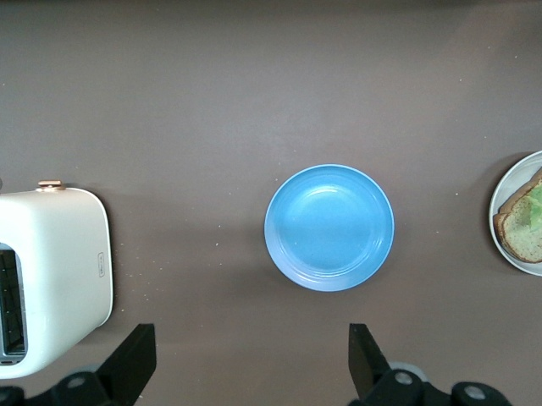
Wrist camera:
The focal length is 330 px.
(1) From the jaws, how far left or right is the blue plate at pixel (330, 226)?
a: right 9.9cm b: left 9.9cm
Solution: a
(2) Whether the cream toaster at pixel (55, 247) is to the gripper's right.
a: Yes b: No
Solution: b
(3) Estimate the distance from the camera to the cream toaster.
a: 66.4cm b: 110.0cm c: 40.1cm
Solution: c
